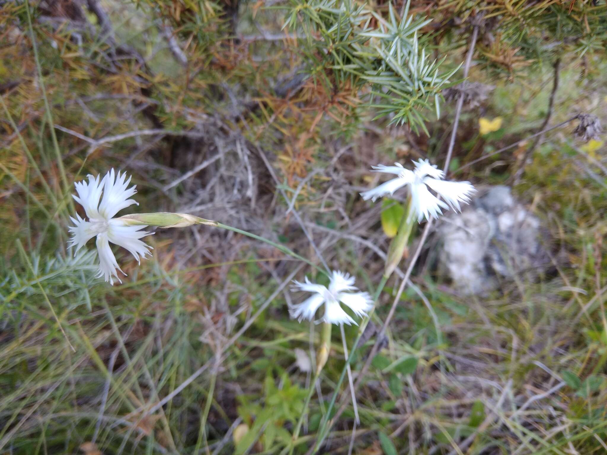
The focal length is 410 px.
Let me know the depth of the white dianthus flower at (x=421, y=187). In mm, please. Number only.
128
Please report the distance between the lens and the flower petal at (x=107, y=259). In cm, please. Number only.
13.0
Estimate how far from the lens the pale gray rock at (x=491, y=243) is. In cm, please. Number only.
26.4
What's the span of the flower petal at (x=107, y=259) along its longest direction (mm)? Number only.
17
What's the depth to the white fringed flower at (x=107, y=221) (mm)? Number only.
126
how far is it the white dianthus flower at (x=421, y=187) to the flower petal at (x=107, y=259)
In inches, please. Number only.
4.0
